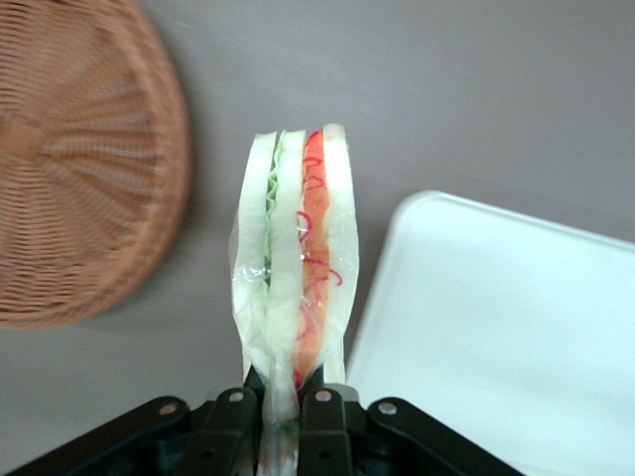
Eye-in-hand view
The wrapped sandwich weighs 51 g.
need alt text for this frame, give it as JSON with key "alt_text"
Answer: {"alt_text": "Robot gripper holding a plastic-wrapped sandwich between a round wicker item and a white tray on a grey surface"}
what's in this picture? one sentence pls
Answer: A black gripper holds a wrapped sandwich over a grey surface, with a round woven wicker item on the left and a white tray on the right.
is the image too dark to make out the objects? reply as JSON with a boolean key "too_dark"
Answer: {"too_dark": false}
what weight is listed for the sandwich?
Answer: 51 g
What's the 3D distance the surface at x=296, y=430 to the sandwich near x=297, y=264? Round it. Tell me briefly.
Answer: Straight line: 5 centimeters.
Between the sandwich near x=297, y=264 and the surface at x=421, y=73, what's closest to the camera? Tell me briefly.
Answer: Going with the sandwich near x=297, y=264.
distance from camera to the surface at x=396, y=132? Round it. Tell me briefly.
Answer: The camera is 32 centimeters from the surface at x=396, y=132.
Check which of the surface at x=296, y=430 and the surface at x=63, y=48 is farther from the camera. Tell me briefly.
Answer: The farther one is the surface at x=63, y=48.
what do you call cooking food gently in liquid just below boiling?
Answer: Simmering
